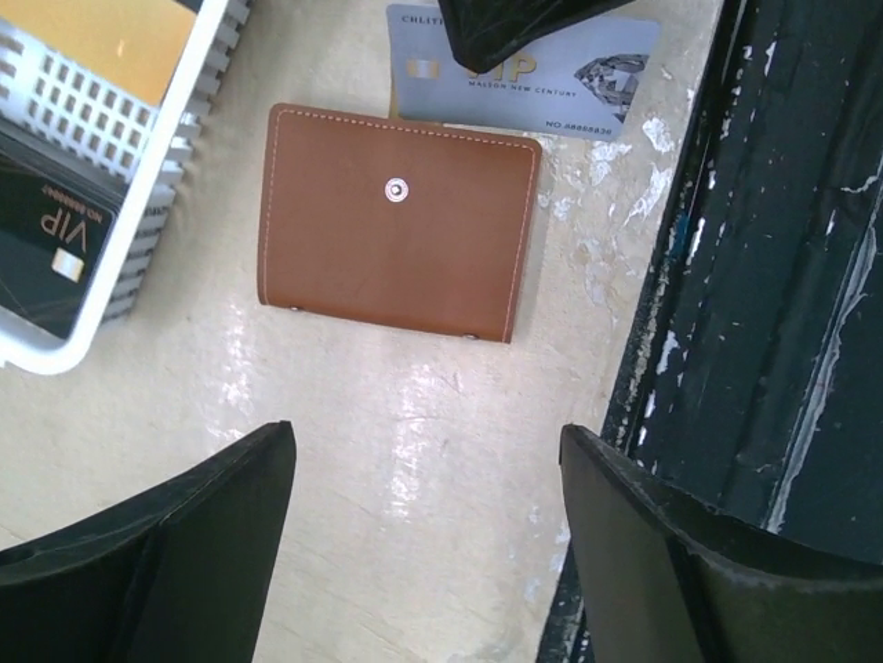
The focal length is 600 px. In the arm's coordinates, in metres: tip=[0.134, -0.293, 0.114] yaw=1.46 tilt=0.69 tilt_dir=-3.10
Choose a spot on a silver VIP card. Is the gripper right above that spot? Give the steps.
Silver VIP card: pixel (562, 89)
Spot straight below the gripper: (465, 353)
Offset right in the image ≈ 0.036 m
Offset up in the image ≈ 0.101 m
Image right, in the arm's axes = (cos(yaw), sin(yaw)) = (cos(1.46), sin(1.46)) = (0.111, 0.994)
Image up, in the arm's axes = (-sin(yaw), cos(yaw)) = (-0.994, 0.111)
Move = offset right * image right + offset up * image up = 0.036 * (0.111, 0.994) + 0.101 * (-0.994, 0.111) = (-0.096, 0.047) m
New position = tip + move = (0.134, -0.293) + (-0.096, 0.047) = (0.038, -0.246) m
Length of the move = sqrt((-0.096)^2 + 0.047^2) = 0.107 m
Lined up (within 0.02 m)? 0.107 >= 0.02, so no
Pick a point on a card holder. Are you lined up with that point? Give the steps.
Card holder: pixel (396, 200)
Spot straight below the gripper: (465, 353)
Offset right in the image ≈ -0.025 m
Offset up in the image ≈ 0.062 m
Image right, in the arm's axes = (cos(yaw), sin(yaw)) = (cos(1.46), sin(1.46)) = (0.111, 0.994)
Image up, in the arm's axes = (-sin(yaw), cos(yaw)) = (-0.994, 0.111)
Move = offset right * image right + offset up * image up = -0.025 * (0.111, 0.994) + 0.062 * (-0.994, 0.111) = (-0.064, -0.018) m
New position = tip + move = (0.134, -0.293) + (-0.064, -0.018) = (0.070, -0.311) m
Length of the move = sqrt((-0.064)^2 + (-0.018)^2) = 0.066 m
Lined up (within 0.02 m)? 0.066 >= 0.02, so no
